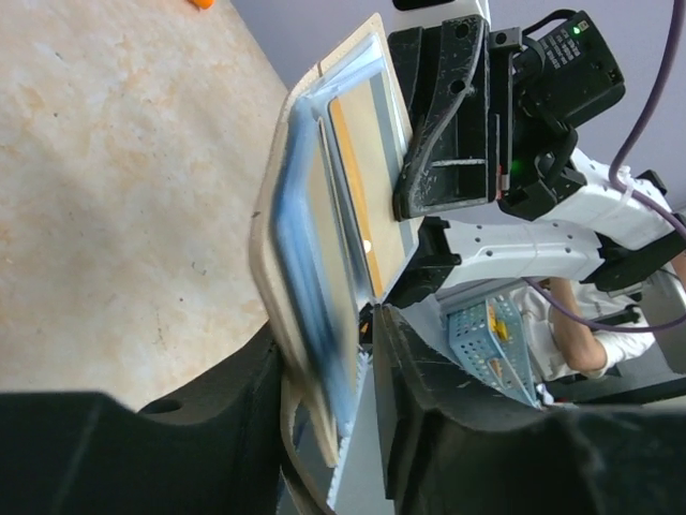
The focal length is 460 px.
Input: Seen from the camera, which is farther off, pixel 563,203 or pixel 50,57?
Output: pixel 563,203
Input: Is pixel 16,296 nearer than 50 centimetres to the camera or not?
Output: yes
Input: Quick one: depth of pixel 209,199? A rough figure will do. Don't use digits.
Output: forty-five centimetres
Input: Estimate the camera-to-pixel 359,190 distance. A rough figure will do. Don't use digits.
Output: seventeen centimetres
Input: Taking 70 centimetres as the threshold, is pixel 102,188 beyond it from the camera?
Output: no
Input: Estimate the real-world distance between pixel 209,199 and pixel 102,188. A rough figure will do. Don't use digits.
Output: twelve centimetres
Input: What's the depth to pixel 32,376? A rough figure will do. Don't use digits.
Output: twenty-six centimetres
